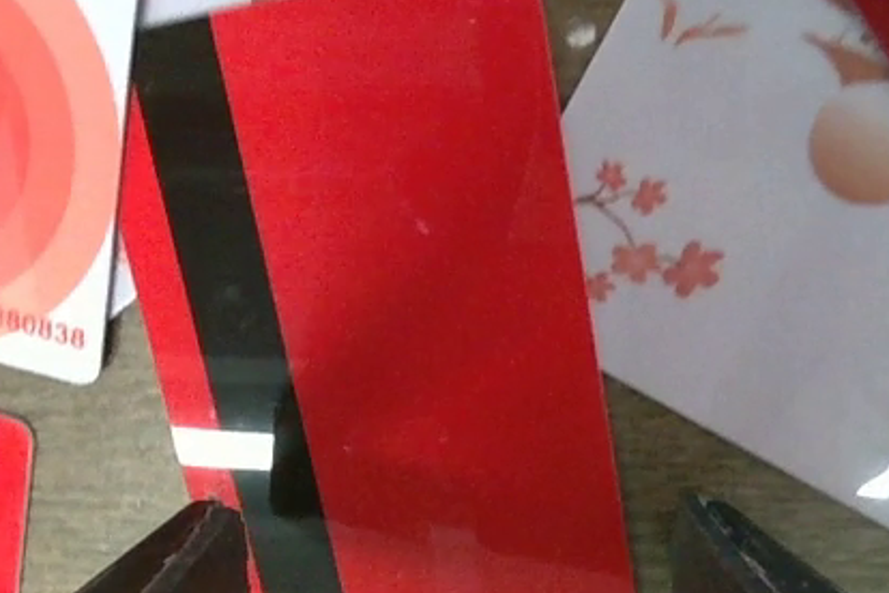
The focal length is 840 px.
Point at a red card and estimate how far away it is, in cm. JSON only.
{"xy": [351, 230], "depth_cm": 9.6}
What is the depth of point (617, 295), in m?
0.092
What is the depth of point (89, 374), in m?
0.106
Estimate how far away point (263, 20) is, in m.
0.092
